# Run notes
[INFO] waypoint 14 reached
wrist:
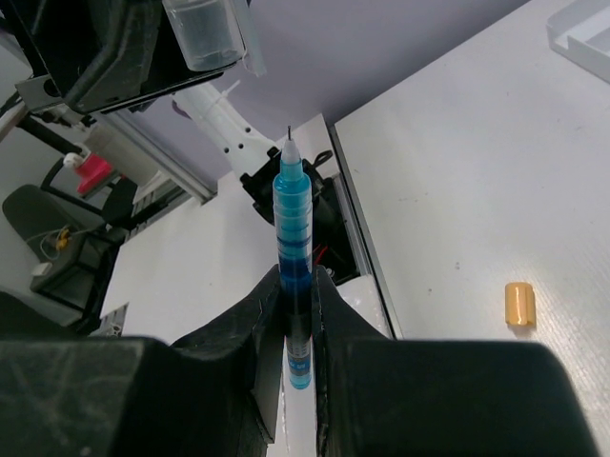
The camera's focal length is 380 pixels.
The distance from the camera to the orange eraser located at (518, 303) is 33.8 cm.
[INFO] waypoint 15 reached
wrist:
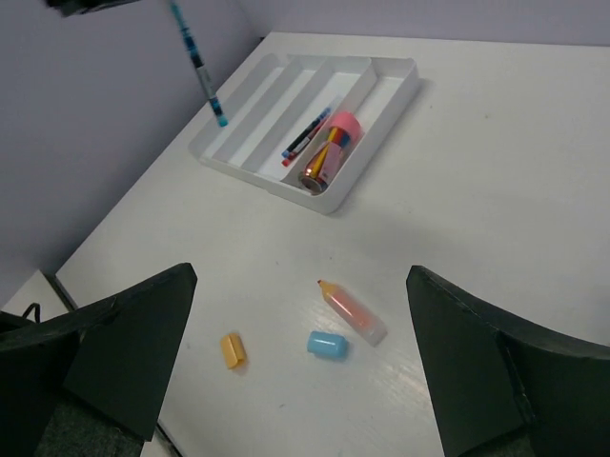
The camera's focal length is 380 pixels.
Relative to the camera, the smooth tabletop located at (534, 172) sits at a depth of 42.3 cm.
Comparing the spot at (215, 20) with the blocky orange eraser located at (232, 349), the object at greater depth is the spot at (215, 20).
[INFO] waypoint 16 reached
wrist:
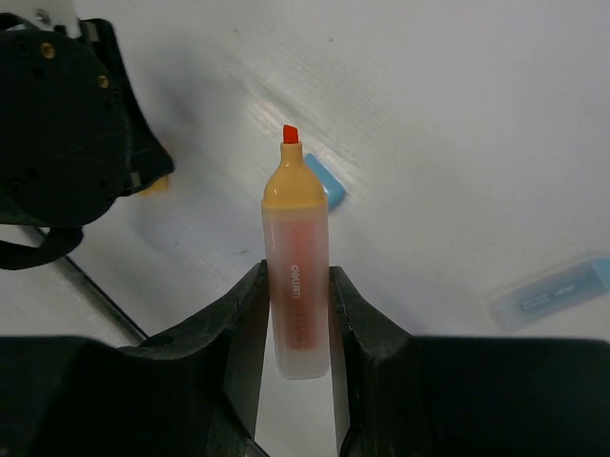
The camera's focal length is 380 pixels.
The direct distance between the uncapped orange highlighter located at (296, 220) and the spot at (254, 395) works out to 5.7 cm.
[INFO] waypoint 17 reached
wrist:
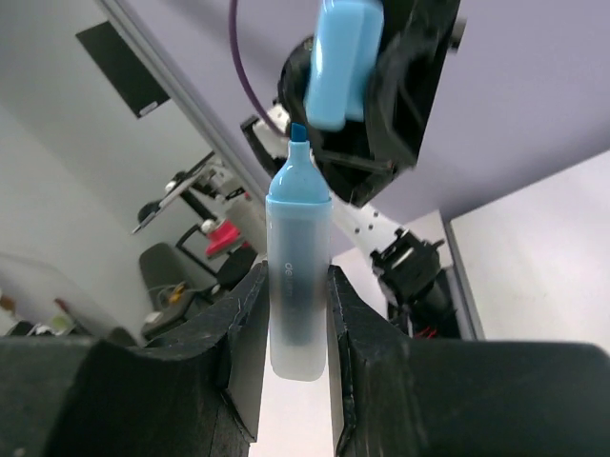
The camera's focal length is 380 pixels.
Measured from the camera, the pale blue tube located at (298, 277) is 13.9 cm away.
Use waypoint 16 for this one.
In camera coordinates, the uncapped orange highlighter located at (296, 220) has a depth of 13.0 cm.
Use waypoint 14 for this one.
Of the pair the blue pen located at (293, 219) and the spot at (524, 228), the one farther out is the spot at (524, 228).
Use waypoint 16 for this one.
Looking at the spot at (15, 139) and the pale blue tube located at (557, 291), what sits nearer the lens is the spot at (15, 139).
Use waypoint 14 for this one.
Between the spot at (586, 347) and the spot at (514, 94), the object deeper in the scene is the spot at (514, 94).
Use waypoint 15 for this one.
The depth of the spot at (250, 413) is 41.0 cm.
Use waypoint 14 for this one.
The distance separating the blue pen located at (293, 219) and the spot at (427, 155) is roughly 47.4 cm.
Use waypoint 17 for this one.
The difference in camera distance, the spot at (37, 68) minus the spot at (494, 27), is 155.9 cm.
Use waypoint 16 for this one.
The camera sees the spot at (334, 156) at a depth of 28.7 cm.
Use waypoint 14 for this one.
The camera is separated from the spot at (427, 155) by 52.7 cm.
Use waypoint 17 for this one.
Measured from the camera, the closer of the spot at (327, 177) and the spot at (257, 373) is the spot at (257, 373).
